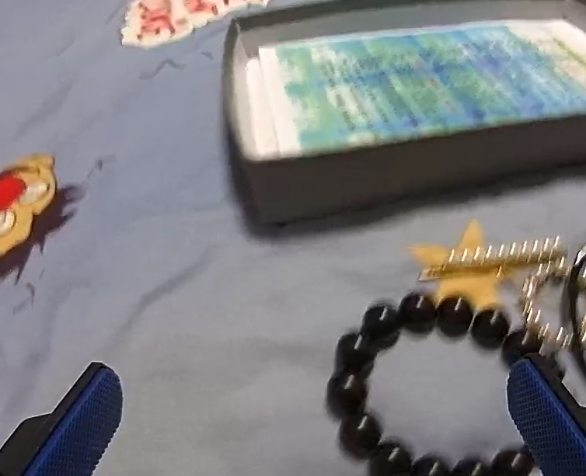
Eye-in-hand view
### Estimate the distance that separates the spot at pixel 84,151 and the spot at pixel 584,121.
A) 0.430 metres
B) 0.663 metres
C) 0.279 metres
C

### The spot at pixel 88,262 is how far from the spot at pixel 213,129?
A) 0.112 metres
B) 0.739 metres
C) 0.394 metres
D) 0.210 metres
A

### How far is the spot at pixel 454,318 located from the spot at pixel 494,158?
A) 0.079 metres
B) 0.135 metres
A

### Camera-to-spot at pixel 584,121 range?
A) 0.191 metres
B) 0.306 metres
C) 0.119 metres
A

### Compared with the spot at pixel 88,262, is the spot at pixel 447,367 farther from the camera?
A) Yes
B) No
B

### What's the depth of the spot at pixel 213,129 in this frame?
A) 0.546 metres
B) 0.274 metres
B

### Guess how far the spot at pixel 454,318 is from the lens.
A) 0.173 metres
B) 0.109 metres
A

### What's the camera depth reading for the spot at pixel 494,158?
A) 0.107 metres
B) 0.202 metres
B

